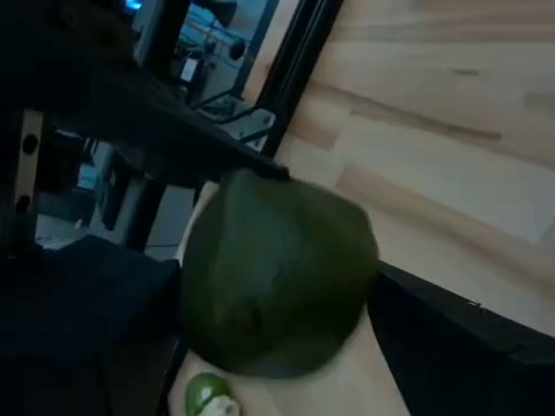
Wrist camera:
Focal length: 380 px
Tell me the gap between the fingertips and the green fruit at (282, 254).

~0.022 meters

